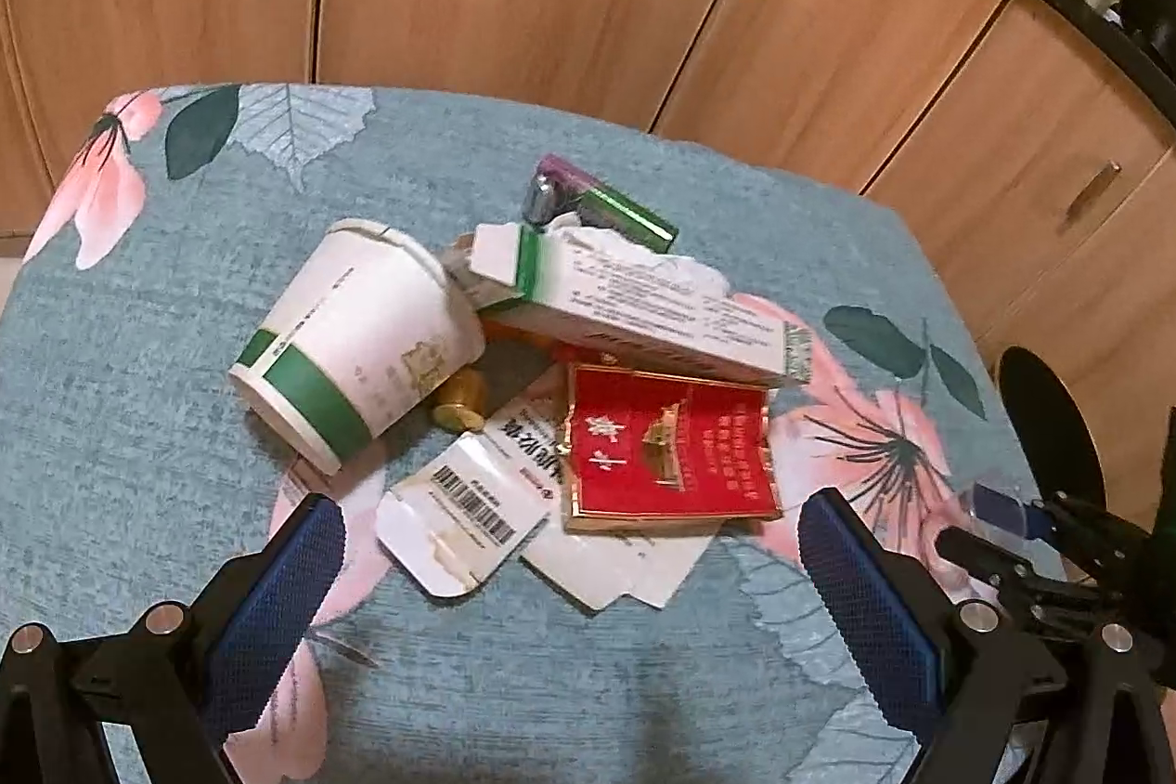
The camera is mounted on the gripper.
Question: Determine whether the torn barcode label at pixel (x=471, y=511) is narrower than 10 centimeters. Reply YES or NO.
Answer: YES

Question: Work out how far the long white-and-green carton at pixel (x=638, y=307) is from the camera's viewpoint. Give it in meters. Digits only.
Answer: 0.196

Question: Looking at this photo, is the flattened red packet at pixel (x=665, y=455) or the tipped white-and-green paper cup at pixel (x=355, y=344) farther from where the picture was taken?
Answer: flattened red packet

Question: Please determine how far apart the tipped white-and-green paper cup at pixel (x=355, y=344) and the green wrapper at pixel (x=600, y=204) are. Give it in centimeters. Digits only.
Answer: 15.6

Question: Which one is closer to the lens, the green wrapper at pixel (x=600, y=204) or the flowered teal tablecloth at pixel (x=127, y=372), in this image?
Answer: flowered teal tablecloth

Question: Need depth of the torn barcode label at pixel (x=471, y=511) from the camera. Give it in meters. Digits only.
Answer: 0.201

